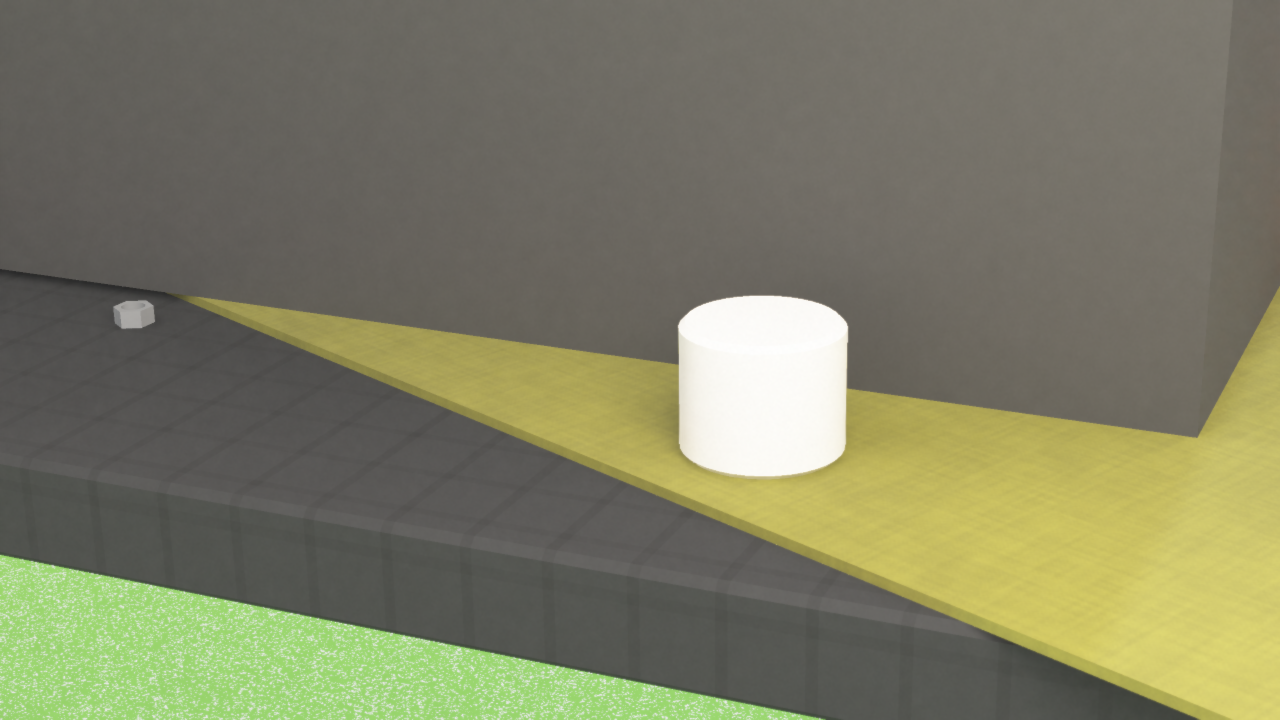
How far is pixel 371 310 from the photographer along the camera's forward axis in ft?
1.865

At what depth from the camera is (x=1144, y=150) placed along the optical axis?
1.524 ft

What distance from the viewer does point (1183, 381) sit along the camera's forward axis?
1.567 ft

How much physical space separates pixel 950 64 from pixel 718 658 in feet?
0.493

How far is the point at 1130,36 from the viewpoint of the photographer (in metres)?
0.458

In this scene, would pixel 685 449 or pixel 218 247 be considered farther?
pixel 218 247

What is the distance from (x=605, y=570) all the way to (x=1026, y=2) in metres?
0.160

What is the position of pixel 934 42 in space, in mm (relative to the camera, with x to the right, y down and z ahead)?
(68, -73, 477)

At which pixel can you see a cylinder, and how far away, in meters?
(762, 386), 0.453 meters

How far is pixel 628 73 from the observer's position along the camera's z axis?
51.2 centimetres

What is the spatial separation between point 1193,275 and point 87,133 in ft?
1.021

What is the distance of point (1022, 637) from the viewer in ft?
1.282

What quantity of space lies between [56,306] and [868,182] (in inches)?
9.64

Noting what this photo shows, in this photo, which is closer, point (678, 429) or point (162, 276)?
point (678, 429)

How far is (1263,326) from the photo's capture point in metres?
0.554

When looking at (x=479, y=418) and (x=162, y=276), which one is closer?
(x=479, y=418)

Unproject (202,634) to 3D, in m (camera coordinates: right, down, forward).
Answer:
(-0.511, 0.321, 2.422)

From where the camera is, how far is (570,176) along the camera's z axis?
0.529m
